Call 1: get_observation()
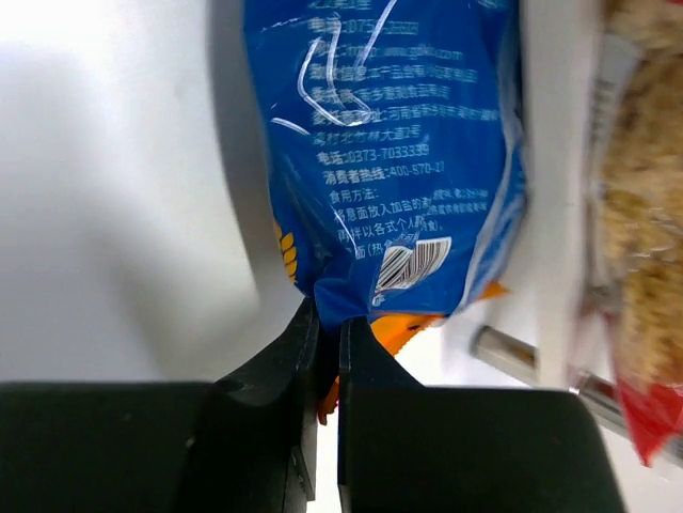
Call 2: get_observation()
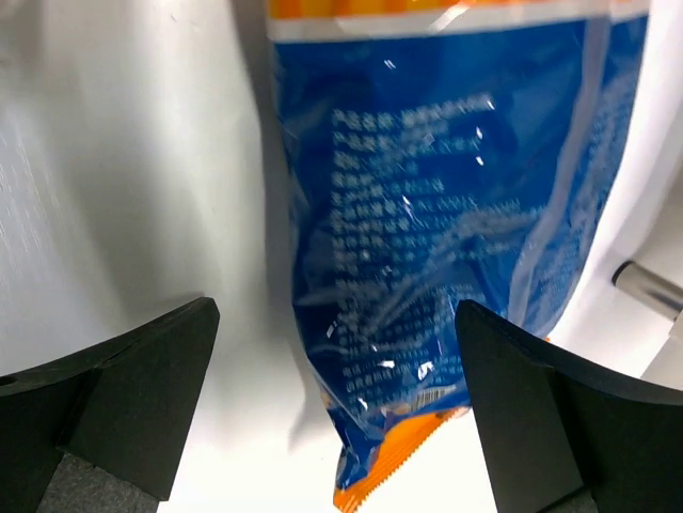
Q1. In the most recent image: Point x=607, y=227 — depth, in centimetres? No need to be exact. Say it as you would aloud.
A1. twenty-nine centimetres

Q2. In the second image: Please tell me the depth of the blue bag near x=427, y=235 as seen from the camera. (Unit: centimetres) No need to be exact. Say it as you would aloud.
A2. thirteen centimetres

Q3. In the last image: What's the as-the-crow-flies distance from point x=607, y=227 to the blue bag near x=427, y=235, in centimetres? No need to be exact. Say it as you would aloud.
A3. twenty-two centimetres

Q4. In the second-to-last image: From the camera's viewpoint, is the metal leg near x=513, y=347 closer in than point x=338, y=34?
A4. no

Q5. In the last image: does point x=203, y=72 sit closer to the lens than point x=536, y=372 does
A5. no

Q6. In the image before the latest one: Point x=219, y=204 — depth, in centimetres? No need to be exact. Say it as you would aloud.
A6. fourteen centimetres

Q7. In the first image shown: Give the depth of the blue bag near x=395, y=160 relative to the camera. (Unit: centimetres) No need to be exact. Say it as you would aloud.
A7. twelve centimetres

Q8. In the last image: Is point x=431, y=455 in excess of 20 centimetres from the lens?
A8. yes

